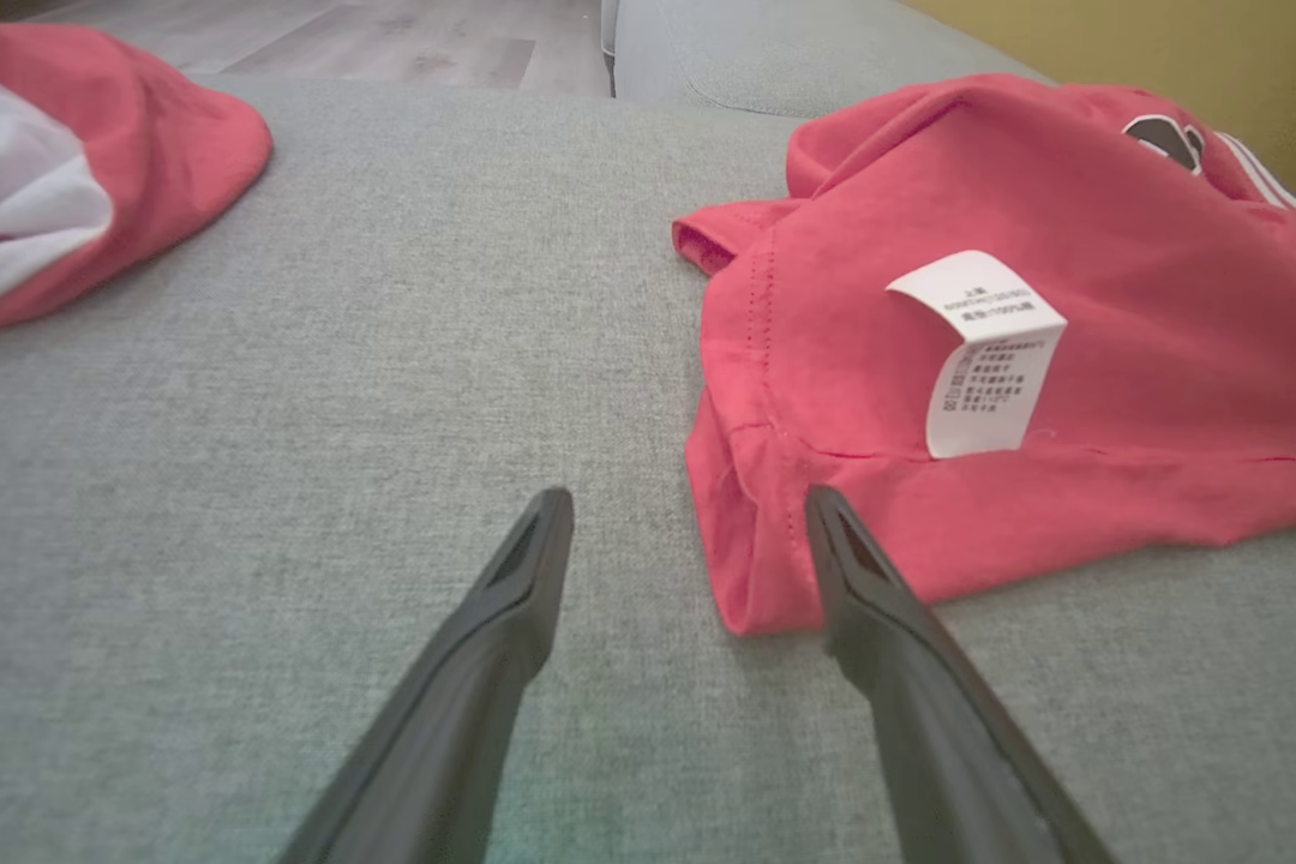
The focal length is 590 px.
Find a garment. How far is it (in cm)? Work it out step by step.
Location: (1242, 418)
Opposite edges: (1013, 78), (1107, 555)
Span in pixels = sqrt((1107 - 1013)^2 + (555 - 78)^2) = 486 px
True span ≈ 11.9 cm
Distance = focal length * true span / span in pixels = 590 * 11.9 / 486 = 14.4 cm
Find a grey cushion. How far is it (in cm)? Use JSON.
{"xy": [239, 454], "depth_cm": 12.4}
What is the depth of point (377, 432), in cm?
13.2
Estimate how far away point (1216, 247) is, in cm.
13.9
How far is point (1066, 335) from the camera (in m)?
0.143
